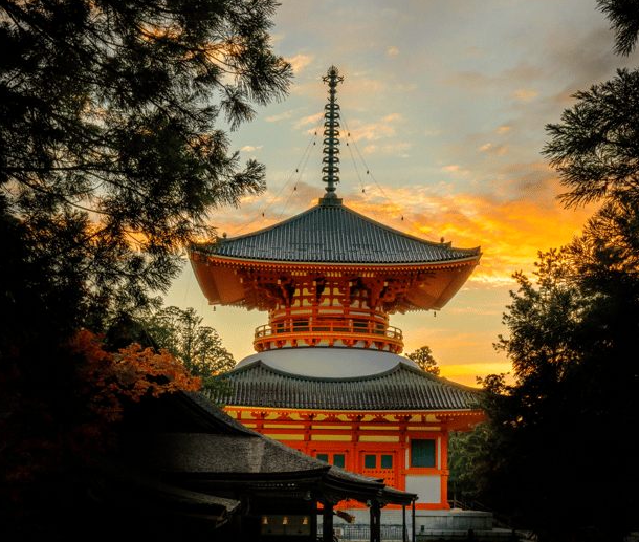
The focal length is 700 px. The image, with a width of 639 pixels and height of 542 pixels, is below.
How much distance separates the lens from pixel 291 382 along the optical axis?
27658mm

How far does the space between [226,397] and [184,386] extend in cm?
1413

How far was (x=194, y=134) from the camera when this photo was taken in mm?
6874

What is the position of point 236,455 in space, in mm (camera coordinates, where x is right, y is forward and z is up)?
(-1470, 12287, -3261)

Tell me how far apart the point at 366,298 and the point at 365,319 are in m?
1.01

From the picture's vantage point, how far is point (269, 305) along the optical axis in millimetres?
31133

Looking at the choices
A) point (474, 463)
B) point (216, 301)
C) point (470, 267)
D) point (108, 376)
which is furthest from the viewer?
point (216, 301)

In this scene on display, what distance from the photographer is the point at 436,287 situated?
31.8 metres

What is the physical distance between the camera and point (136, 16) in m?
6.26

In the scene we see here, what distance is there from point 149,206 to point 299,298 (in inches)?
929

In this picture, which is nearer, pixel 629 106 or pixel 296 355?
pixel 629 106

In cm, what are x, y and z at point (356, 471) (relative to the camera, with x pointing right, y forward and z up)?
(142, 2634, -762)

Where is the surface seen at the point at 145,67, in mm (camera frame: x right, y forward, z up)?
(-1641, 6622, 1912)

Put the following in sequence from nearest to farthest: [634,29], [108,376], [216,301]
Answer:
[634,29] → [108,376] → [216,301]

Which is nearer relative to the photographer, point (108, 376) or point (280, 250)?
point (108, 376)

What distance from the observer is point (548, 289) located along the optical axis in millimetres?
22502

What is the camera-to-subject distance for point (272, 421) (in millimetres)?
26763

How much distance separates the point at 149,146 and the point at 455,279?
81.1ft

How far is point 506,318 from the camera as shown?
73.1 feet

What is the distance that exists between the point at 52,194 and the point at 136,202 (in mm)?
719

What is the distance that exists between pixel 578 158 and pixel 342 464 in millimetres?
22443

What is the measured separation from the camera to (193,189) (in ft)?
22.1

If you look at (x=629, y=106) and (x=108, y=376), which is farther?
(x=108, y=376)
